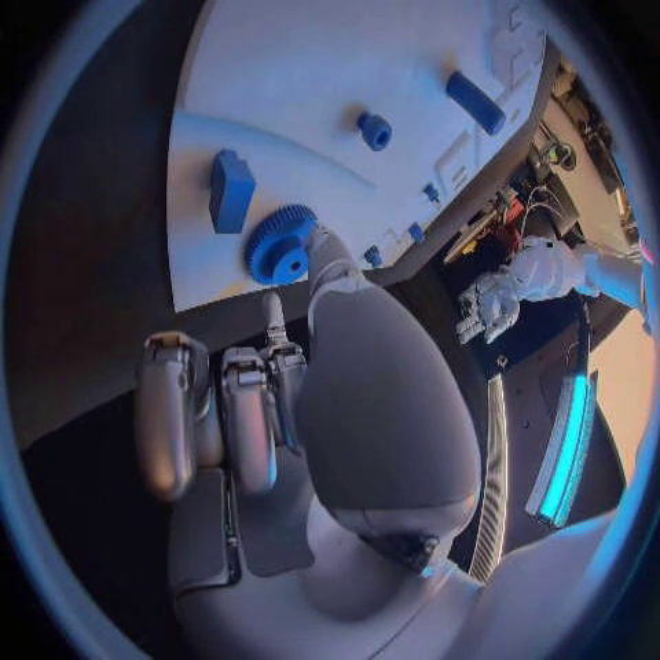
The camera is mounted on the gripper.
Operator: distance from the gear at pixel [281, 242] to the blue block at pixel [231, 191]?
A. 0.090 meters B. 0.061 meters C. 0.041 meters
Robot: B
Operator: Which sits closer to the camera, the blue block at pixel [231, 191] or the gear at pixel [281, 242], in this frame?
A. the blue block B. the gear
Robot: A
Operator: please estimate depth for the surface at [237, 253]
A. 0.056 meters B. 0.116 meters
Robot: B
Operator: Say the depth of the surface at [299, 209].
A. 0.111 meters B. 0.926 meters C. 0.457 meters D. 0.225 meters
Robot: A
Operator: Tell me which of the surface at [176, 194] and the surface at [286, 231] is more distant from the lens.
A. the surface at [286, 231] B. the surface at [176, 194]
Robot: A
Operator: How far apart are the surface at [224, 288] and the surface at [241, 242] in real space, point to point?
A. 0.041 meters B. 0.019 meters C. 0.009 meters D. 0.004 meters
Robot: A
